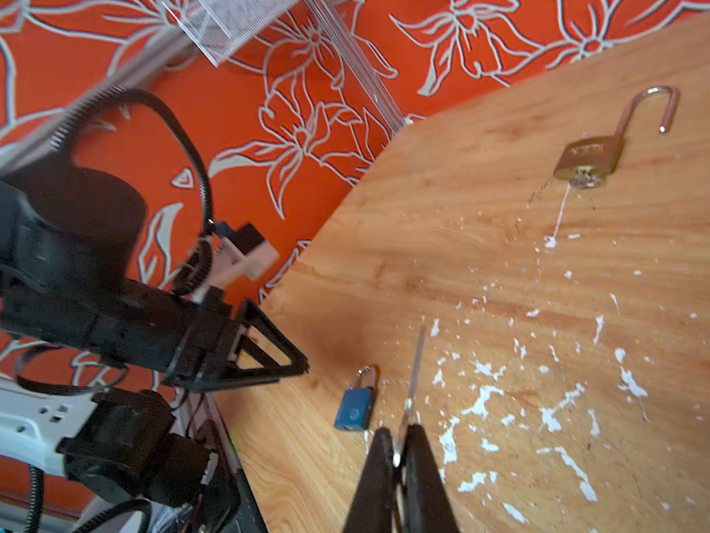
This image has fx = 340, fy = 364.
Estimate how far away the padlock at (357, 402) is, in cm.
34.5
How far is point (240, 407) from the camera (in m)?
0.49
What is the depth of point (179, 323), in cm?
26.5
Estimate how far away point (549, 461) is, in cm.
21.3
